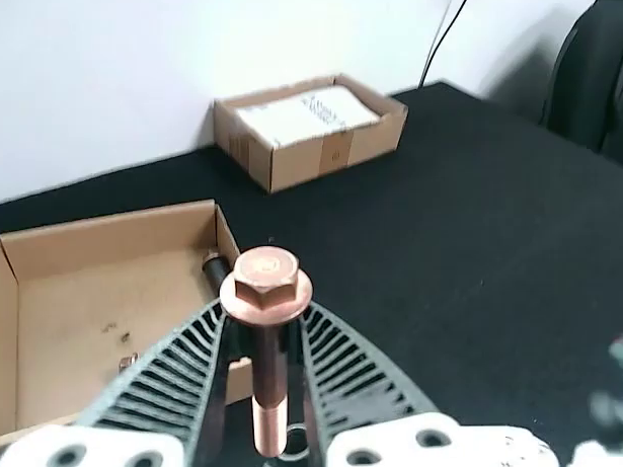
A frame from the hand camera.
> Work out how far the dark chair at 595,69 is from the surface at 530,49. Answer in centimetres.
17.0 centimetres
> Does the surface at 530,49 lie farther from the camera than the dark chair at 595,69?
yes
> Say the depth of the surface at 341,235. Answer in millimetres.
423 millimetres
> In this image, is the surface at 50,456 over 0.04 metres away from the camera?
yes
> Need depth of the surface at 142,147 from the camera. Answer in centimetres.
46.8 centimetres
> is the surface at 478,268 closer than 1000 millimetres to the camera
yes
